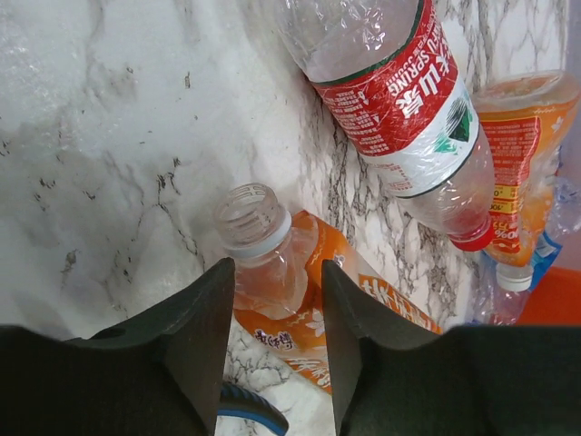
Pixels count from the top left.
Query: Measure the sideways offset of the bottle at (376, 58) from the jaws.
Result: Close to 4.0 centimetres to the right.
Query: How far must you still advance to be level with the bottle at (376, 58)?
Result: Roughly 6.1 centimetres.
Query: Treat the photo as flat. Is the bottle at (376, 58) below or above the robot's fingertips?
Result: In the photo, the bottle at (376, 58) is above the robot's fingertips.
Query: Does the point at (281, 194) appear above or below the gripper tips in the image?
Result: The point at (281, 194) appears above the gripper tips in the image.
